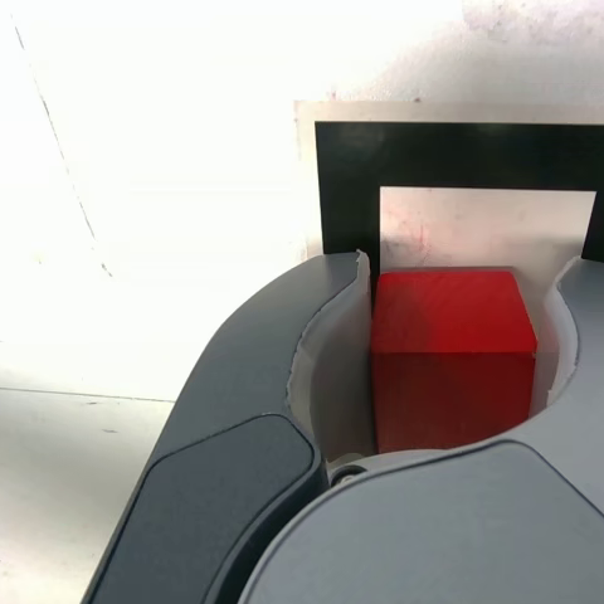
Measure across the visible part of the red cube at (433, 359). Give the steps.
Real span ≈ 3.8 cm
Edges: (373, 363), (534, 355)
Span in the image = √((534 − 373)² + (363 − 355)²) = 161 px
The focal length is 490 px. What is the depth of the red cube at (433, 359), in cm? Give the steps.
Depth = focal length × real span ÷ span in the image = 490 × 3.8 ÷ 161 = 11.6 cm
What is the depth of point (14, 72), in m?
0.137
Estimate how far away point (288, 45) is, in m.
0.126
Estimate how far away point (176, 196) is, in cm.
15.2
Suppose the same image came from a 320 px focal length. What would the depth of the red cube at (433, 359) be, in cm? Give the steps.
Depth = focal length × real span ÷ span in the image = 320 × 3.8 ÷ 161 = 7.6 cm
